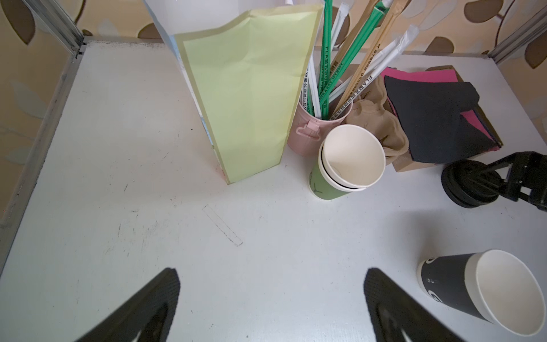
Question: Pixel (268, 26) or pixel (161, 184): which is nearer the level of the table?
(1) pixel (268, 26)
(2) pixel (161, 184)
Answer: 2

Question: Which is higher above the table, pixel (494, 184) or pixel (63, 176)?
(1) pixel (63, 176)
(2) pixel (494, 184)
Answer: 2

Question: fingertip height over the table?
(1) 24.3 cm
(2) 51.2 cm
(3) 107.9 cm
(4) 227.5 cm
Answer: 1

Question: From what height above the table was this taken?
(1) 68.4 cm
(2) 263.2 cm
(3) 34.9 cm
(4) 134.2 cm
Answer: 3

